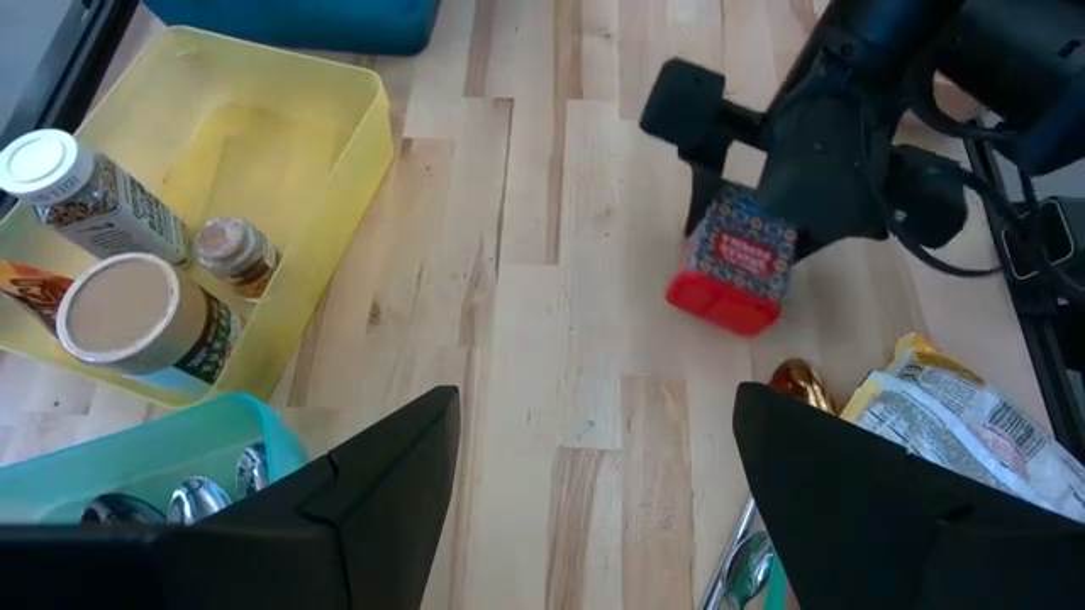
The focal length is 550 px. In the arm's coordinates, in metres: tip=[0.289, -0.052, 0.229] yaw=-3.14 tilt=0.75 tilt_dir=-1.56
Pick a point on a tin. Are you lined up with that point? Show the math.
Tin: at (733, 268)
Spot straight below the gripper: (568, 499)
Offset right in the picture ≈ 0.100 m
Offset up in the picture ≈ 0.130 m
Picture right, in the arm's axes = (cos(yaw), sin(yaw)) = (cos(-3.14), sin(-3.14)) = (-1.000, -0.002)
Picture up, in the arm's axes = (-sin(yaw), cos(yaw)) = (0.002, -1.000)
Move = offset right × picture right + offset up × picture up = 0.100 × (-1.000, -0.002) + 0.130 × (0.002, -1.000) = (-0.100, -0.130) m
New position = tip + move = (0.289, -0.052) + (-0.100, -0.130) = (0.189, -0.182) m
Distance to move = √((-0.100)² + (-0.130)²) = 0.164 m
Lined up (within 0.02 m)? 0.164 ≥ 0.02, so no
